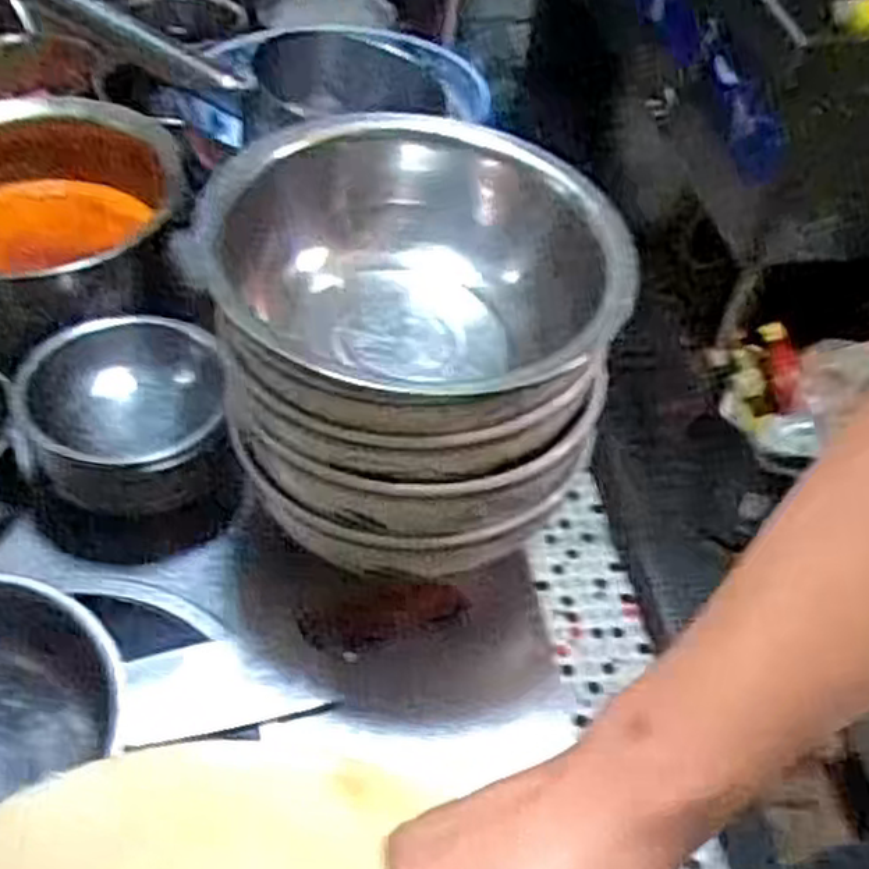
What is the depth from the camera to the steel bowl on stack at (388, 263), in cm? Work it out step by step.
Edges: (198, 215), (634, 308)
True span across the view ≈ 29.0 cm
Span in the image = √((634 - 198)² + (308 - 215)²) = 446 px
Focal length ≈ 1040 px
Distance from the camera = focal length · true span / span in the image = 1040 · 29.0 / 446 = 67.6 cm
